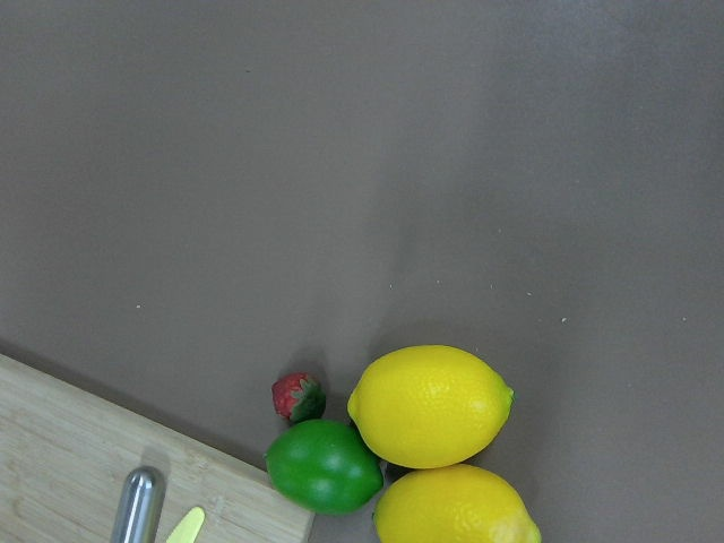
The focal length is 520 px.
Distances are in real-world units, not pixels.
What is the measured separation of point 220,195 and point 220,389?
0.454 feet

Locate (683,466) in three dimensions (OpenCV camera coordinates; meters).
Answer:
(0.181, 0.111, 0.294)

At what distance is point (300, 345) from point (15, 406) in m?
0.23

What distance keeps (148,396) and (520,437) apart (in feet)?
0.86

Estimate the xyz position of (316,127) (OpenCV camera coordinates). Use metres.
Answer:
(-0.032, -0.097, 0.357)

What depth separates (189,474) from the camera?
355mm

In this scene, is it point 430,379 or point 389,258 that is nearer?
point 430,379

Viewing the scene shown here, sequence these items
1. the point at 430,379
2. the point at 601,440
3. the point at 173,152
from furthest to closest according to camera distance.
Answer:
the point at 173,152, the point at 601,440, the point at 430,379

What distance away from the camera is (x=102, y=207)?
1.313 feet

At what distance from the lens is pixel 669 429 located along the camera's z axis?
0.972 ft

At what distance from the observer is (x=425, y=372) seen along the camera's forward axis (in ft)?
0.91

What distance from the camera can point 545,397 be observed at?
314 millimetres

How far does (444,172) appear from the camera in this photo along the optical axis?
1.094ft

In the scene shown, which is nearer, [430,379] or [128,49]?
[430,379]

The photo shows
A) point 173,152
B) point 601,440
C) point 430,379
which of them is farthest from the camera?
point 173,152

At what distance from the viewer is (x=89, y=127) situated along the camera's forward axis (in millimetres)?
406

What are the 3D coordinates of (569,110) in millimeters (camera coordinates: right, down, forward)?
(124, -96, 315)

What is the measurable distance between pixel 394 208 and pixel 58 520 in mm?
334

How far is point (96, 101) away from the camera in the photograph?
405 millimetres

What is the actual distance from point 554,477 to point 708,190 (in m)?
0.19

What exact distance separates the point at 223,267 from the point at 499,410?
210 mm

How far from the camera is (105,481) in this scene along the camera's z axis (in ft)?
1.22

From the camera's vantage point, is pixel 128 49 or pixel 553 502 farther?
pixel 128 49
